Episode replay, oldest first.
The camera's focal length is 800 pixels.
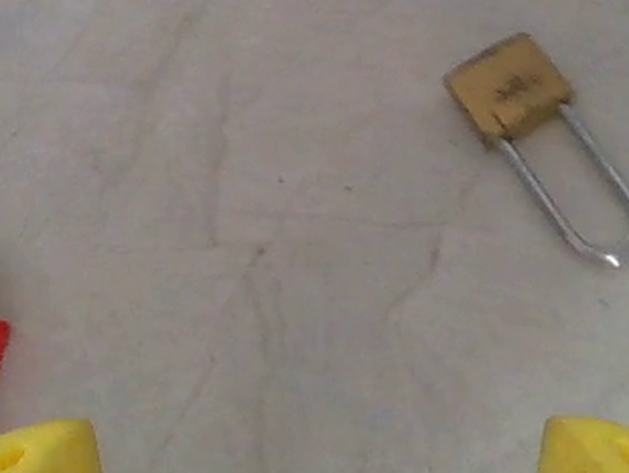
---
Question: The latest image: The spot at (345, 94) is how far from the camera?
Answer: 26.3 cm

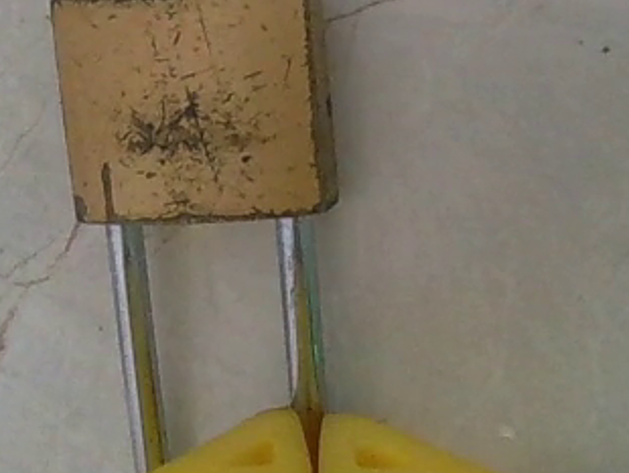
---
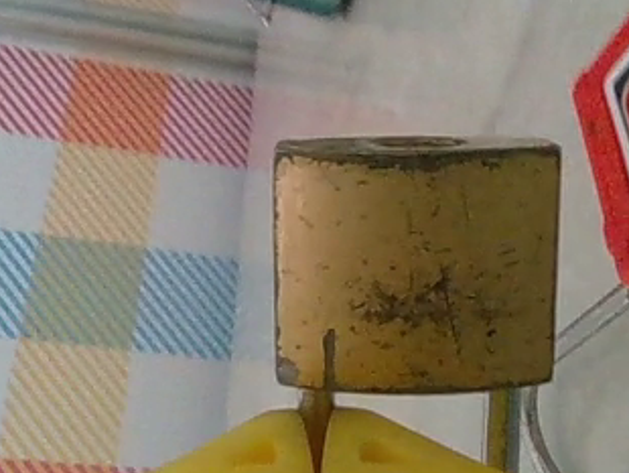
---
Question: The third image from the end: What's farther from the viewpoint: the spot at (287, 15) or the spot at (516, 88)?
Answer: The spot at (287, 15)

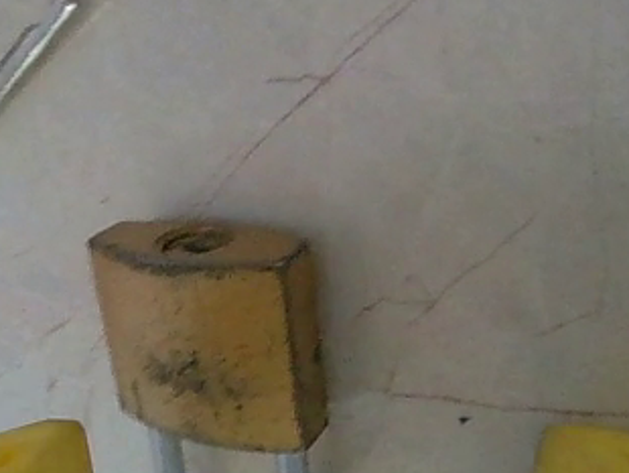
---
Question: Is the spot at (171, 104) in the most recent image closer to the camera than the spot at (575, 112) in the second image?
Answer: No

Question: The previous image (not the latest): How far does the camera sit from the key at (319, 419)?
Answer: 8.7 cm

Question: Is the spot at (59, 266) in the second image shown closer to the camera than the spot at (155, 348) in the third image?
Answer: Yes

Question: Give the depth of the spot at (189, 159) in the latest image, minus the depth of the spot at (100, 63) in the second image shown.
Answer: 2.4 cm

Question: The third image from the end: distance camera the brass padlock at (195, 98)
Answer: 8.1 cm

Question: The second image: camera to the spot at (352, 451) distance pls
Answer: 8.3 cm

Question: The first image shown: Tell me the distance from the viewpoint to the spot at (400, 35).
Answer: 26.5 cm

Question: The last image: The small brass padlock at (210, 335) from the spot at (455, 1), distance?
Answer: 4.8 cm

